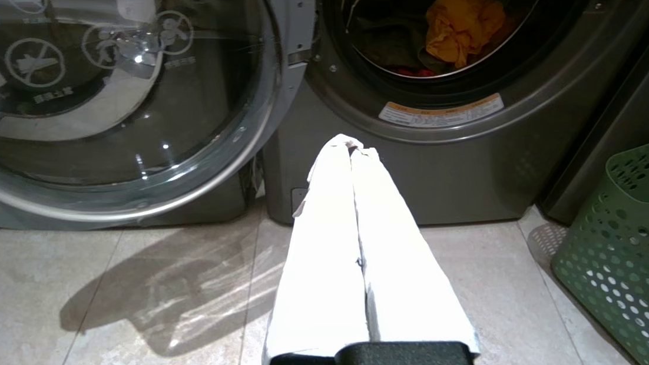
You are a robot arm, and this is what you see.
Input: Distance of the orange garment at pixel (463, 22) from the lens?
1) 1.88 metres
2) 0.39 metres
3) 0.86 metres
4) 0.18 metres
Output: 3
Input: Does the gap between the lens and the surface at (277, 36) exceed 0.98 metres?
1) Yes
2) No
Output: 2
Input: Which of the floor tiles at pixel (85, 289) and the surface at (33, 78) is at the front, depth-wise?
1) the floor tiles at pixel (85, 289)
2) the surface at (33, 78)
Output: 2
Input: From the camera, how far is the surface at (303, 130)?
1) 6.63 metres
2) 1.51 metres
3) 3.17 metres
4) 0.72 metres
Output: 4
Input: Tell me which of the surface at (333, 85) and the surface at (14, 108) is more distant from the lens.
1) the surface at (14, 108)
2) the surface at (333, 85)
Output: 2
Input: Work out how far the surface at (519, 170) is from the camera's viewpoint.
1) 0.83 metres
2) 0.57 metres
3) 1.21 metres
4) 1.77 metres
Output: 1
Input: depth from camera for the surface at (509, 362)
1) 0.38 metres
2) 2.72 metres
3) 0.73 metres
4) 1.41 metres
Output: 3
